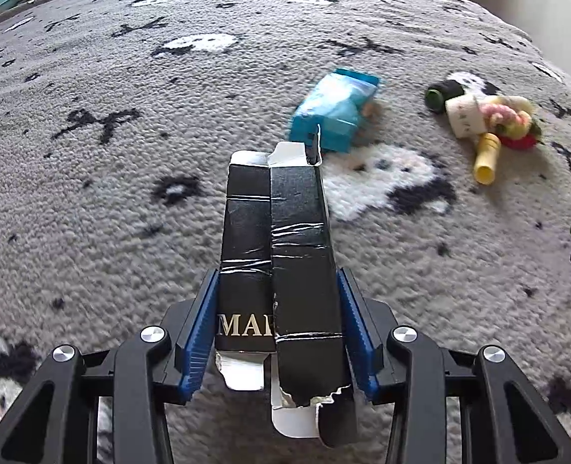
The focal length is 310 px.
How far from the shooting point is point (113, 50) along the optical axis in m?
0.276

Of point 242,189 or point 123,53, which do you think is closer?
point 242,189

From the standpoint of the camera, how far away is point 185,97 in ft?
0.729

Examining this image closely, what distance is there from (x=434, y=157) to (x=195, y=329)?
0.198m

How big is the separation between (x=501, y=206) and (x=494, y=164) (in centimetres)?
3.2

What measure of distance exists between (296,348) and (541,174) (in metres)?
0.270

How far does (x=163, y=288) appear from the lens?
136 millimetres

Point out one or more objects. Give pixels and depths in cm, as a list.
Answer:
- grey bed blanket (79, 202): 15.9 cm
- torn black cardboard box (277, 247): 10.0 cm

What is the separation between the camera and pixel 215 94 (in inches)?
8.93

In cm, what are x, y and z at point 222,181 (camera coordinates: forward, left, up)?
(17.4, 3.6, 2.9)

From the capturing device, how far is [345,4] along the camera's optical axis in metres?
0.388

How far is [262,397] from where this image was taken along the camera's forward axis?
0.113 metres

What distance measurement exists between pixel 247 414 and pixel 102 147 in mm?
192

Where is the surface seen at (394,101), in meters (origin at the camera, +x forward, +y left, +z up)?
(0.238, -0.095, 0.110)

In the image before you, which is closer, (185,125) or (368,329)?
(368,329)

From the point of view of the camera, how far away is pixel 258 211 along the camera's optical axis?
113 millimetres

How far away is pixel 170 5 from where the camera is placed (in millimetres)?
357

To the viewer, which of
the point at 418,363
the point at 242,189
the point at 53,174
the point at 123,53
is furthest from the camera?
the point at 123,53
